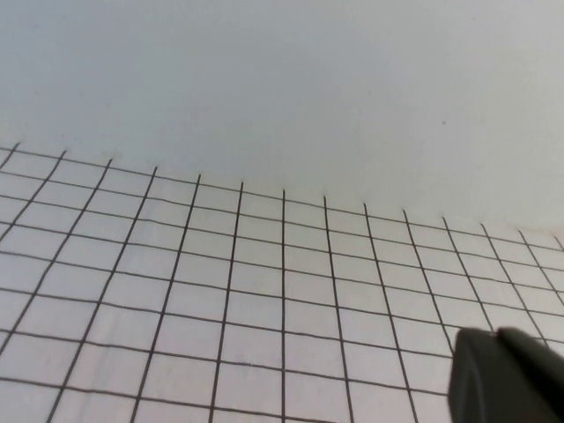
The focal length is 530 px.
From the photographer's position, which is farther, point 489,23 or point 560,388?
point 489,23

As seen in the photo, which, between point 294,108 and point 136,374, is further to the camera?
point 294,108

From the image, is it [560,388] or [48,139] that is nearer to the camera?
[560,388]

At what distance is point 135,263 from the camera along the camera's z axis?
0.430 m

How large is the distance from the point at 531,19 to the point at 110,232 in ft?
1.329

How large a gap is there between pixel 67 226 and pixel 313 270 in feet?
0.694

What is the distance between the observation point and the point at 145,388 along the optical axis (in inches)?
13.43

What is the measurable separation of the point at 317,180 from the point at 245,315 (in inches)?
7.98

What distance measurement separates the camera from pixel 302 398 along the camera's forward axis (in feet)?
1.180

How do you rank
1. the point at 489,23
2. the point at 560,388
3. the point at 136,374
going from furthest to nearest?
the point at 489,23 → the point at 136,374 → the point at 560,388

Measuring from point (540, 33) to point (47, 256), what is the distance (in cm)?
45.5

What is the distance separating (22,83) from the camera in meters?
0.502

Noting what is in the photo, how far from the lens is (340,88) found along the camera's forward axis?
501 mm

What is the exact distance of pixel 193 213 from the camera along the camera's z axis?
497mm

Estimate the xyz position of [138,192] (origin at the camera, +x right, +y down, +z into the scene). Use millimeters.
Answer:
(-129, -24, 506)

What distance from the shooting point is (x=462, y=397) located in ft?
0.344

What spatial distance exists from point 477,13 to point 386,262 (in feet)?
0.758

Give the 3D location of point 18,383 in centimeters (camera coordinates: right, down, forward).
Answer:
(-15.5, 10.1, 32.5)

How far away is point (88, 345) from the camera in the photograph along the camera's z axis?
1.175 ft

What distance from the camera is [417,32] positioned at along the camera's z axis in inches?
18.50

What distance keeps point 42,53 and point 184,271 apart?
24.2cm

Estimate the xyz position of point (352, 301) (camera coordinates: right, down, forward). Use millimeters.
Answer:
(65, 71, 446)

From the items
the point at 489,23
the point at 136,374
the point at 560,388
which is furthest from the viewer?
the point at 489,23
